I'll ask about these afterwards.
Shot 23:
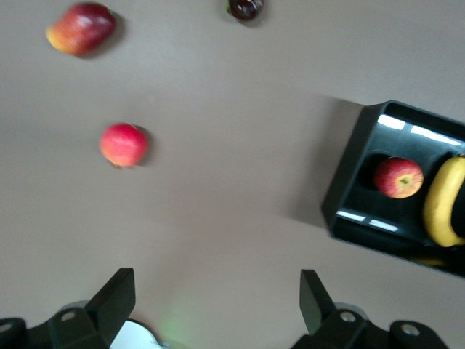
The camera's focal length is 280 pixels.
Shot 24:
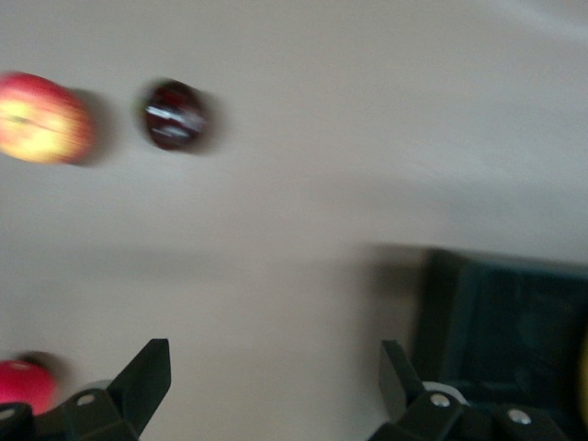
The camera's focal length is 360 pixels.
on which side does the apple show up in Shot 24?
left
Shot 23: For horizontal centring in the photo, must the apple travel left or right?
left
